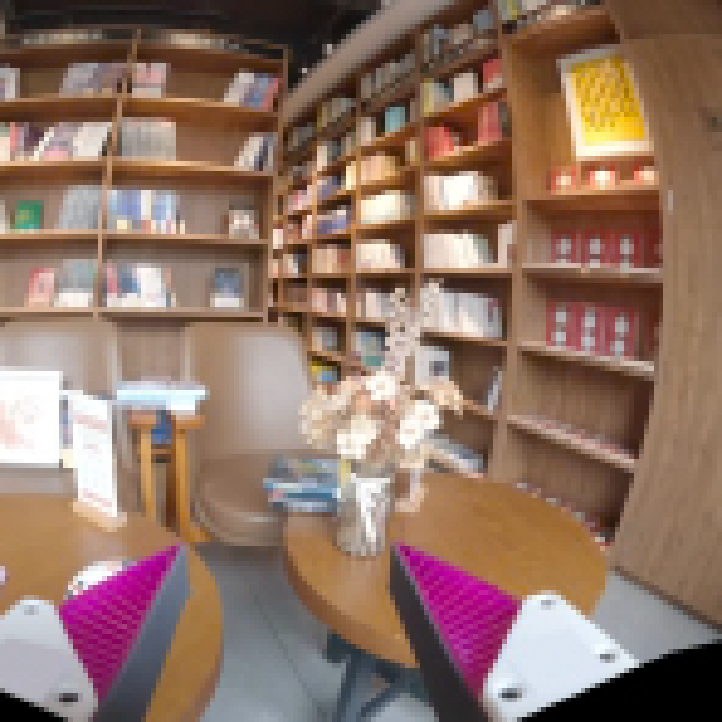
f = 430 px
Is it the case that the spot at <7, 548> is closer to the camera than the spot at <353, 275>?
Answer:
yes
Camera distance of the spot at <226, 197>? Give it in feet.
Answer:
approximately 7.3 ft
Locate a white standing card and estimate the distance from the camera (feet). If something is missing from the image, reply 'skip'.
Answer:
<17, 417>, 2.9 ft
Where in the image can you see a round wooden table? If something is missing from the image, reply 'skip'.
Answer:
<480, 543>
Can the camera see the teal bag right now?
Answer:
no
